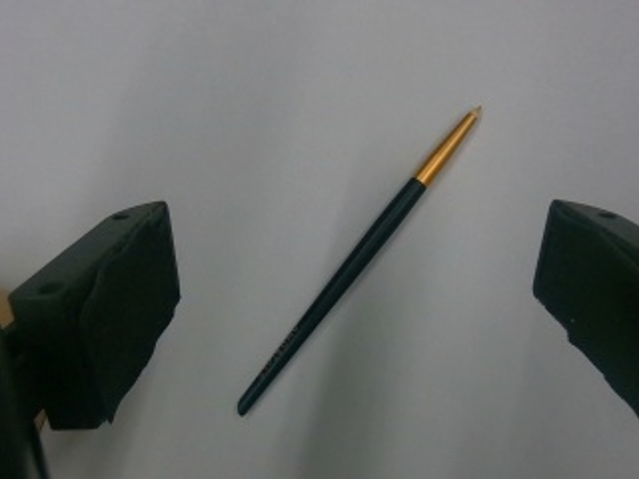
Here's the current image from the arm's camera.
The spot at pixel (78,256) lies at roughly 74 mm from the camera.
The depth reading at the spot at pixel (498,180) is 175 mm.
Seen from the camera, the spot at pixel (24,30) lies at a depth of 188 mm.
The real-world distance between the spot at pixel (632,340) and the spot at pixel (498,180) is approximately 115 mm.
